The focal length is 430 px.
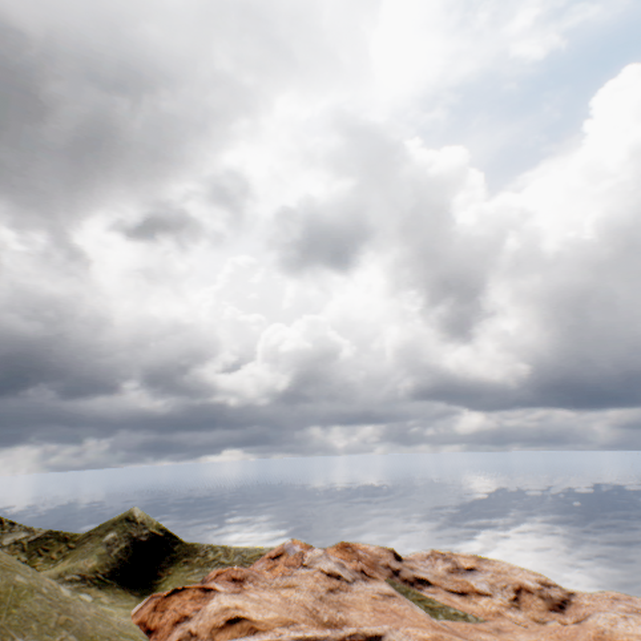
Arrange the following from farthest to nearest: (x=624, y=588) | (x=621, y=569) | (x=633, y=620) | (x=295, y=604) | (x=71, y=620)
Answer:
(x=621, y=569) > (x=624, y=588) > (x=633, y=620) > (x=295, y=604) > (x=71, y=620)

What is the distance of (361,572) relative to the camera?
31463mm

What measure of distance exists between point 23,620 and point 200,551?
21104mm

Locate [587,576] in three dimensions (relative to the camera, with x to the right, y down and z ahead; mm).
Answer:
(43828, 42205, 76197)

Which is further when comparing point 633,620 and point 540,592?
point 540,592

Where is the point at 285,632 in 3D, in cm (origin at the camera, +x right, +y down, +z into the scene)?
(-161, 1325, 1919)

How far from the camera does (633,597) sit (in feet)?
140

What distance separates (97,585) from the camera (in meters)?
30.2

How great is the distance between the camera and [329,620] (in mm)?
23350

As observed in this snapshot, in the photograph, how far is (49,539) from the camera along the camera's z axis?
123 feet

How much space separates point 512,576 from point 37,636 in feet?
124

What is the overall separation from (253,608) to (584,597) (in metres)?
33.0

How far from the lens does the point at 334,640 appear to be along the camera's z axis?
18112mm

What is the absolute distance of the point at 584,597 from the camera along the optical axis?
3944 centimetres

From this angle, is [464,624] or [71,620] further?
[464,624]

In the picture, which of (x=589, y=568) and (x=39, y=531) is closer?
(x=39, y=531)

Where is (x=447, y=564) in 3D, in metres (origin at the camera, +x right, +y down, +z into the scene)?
(10.82, 21.09, 39.29)

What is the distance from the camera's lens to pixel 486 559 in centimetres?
4320

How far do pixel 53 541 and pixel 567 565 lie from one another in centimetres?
8365

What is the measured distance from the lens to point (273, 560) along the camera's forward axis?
3130 cm

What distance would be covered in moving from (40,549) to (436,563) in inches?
1329

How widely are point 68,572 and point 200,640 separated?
58.0ft

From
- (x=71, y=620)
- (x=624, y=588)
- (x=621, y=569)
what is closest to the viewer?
(x=71, y=620)
